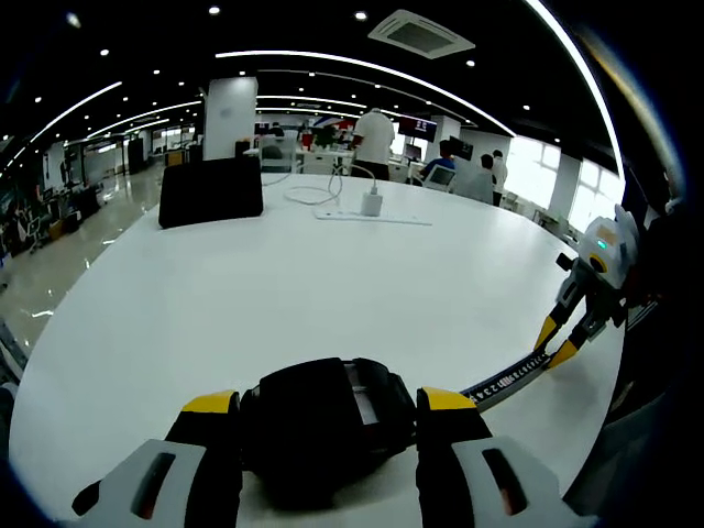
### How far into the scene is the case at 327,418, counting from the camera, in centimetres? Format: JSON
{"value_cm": 6.8}

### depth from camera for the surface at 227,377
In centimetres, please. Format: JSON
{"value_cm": 15.8}

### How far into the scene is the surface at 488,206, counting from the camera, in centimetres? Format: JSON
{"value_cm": 106.8}

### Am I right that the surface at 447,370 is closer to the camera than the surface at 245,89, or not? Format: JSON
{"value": true}

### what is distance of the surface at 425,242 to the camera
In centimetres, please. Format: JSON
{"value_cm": 43.4}

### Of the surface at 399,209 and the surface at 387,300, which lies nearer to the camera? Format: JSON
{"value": "surface at 387,300"}

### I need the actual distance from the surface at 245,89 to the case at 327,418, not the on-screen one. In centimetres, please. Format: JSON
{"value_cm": 536.3}

